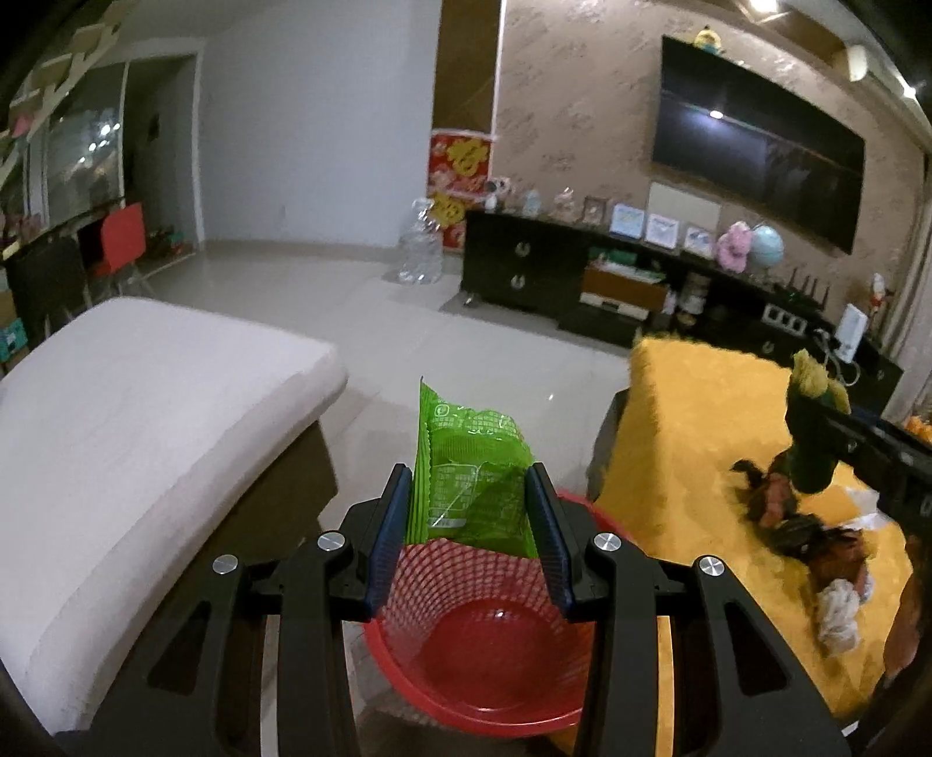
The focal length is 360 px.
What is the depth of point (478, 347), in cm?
129.0
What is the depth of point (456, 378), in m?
1.128
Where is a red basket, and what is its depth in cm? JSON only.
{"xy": [470, 640], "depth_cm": 32.3}
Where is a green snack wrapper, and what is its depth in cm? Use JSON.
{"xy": [473, 456], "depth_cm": 12.4}
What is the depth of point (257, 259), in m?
2.128
